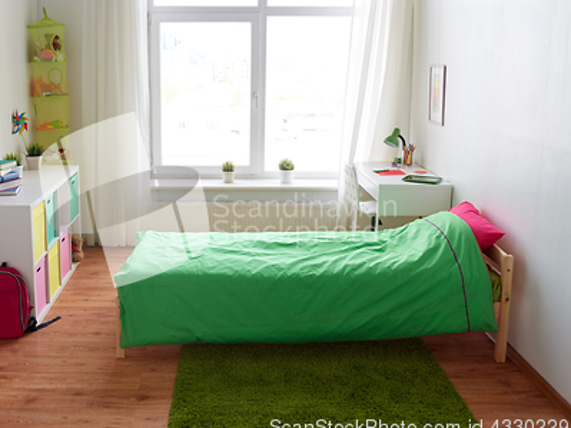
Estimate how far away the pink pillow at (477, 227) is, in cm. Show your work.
Opposite edges: (460, 203), (494, 244)
True span ≈ 26.7 cm
Span in the image = √((494 − 460)² + (244 − 203)²) = 53 px
Focal length ≈ 620 px
Depth = focal length × true span ÷ span in the image = 620 × 26.7 ÷ 53 = 312.3 cm
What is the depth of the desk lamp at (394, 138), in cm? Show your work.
Opposite edges: (383, 140), (405, 140)
True span ≈ 15.8 cm
Span in the image = 405 − 383 = 22 px
Depth = focal length × true span ÷ span in the image = 620 × 15.8 ÷ 22 = 445.3 cm
